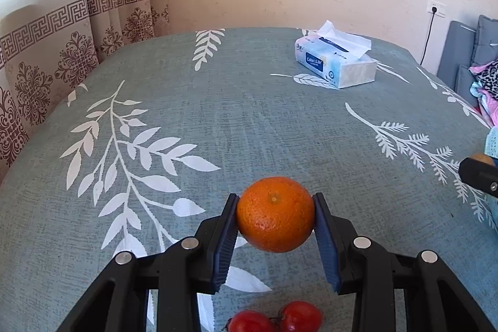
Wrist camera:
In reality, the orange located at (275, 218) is 0.037 m wide.
